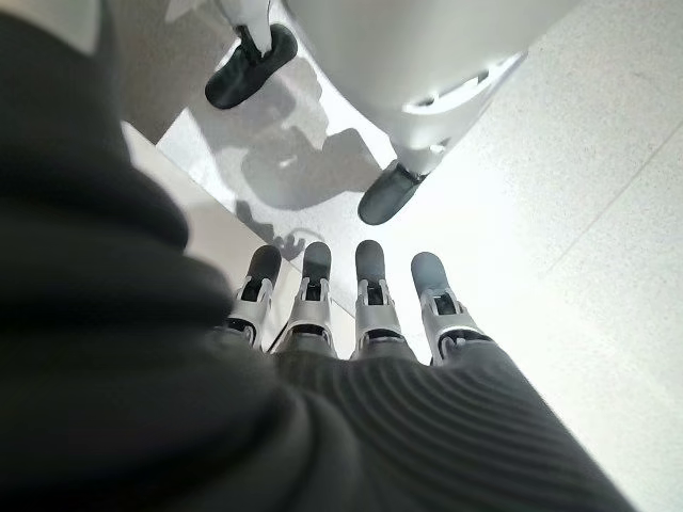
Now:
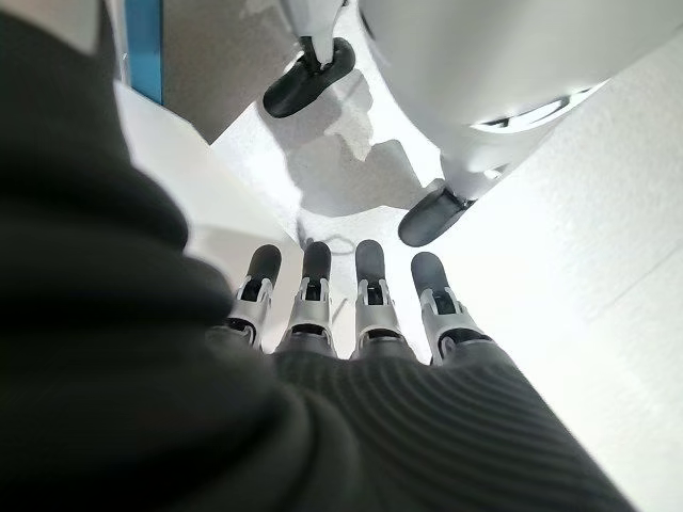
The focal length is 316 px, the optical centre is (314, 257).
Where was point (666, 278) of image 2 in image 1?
[608, 227]
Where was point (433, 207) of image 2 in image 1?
[389, 185]
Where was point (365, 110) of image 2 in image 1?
[315, 96]
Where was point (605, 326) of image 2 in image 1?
[558, 278]
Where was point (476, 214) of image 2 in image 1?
[430, 187]
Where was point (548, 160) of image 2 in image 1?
[490, 127]
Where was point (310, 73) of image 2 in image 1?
[250, 61]
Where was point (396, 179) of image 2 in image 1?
[350, 161]
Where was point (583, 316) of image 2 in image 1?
[537, 271]
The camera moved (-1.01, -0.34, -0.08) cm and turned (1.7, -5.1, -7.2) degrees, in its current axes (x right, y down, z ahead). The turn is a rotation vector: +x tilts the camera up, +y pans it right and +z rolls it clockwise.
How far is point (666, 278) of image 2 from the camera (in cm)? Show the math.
In image 1: (608, 227)
Lens distortion: too large to triangulate
Estimated depth ~ 43.2 cm
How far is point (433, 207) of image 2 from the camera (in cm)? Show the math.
In image 1: (389, 185)
Lens distortion: small
Corrected for the turn = (389, 185) rotated by (-1.7, 5.1, 7.2) degrees = (427, 205)
Disparity in x = 427 - 433 = -6 px, too small to triangulate
Estimated depth ~ 45.8 cm
